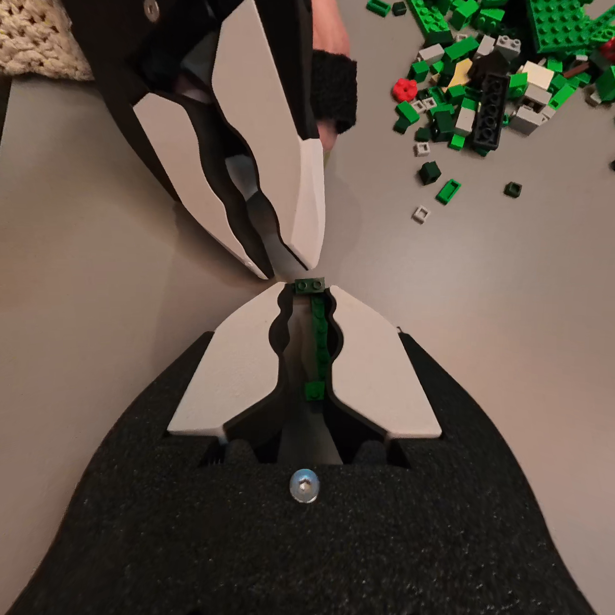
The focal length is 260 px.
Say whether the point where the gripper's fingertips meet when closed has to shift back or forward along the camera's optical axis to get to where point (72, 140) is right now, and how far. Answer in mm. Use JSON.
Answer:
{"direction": "forward", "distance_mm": 23}

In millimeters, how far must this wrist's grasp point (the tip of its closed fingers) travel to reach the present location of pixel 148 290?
93

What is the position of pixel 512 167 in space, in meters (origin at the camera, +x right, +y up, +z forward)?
(0.133, 0.091, 0.168)

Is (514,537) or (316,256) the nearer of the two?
(514,537)

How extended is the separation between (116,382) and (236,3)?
0.168 metres

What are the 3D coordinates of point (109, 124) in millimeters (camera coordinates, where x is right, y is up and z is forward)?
(-130, 119, 169)

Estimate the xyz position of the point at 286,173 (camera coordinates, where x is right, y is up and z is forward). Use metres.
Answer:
(-0.008, 0.052, 0.100)

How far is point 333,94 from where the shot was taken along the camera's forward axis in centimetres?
10.2

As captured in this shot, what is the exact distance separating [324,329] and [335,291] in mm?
30

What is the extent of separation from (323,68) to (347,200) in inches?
2.83

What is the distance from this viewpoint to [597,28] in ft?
0.575

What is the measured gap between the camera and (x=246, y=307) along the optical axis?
4.18 inches

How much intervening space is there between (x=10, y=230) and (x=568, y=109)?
1.208 feet

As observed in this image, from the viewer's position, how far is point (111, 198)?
159 mm

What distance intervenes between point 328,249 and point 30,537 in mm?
210

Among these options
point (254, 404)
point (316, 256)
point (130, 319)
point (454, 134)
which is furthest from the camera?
point (454, 134)

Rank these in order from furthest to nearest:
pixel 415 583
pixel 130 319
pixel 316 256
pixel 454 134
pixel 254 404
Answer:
pixel 454 134, pixel 130 319, pixel 316 256, pixel 254 404, pixel 415 583

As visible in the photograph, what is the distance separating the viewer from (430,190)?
16.4 centimetres

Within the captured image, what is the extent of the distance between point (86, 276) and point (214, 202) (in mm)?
97

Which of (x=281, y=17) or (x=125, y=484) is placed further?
(x=281, y=17)

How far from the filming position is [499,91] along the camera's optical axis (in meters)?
0.164

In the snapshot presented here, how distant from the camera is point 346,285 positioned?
152mm

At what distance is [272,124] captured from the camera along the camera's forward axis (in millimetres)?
93

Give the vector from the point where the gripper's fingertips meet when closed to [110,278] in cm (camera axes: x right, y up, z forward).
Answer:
(-11.5, 0.7, 0.7)

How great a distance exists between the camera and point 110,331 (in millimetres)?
144

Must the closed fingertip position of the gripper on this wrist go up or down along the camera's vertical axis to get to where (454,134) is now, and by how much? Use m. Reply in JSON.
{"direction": "up", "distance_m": 0.103}

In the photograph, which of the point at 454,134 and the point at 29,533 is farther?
the point at 454,134
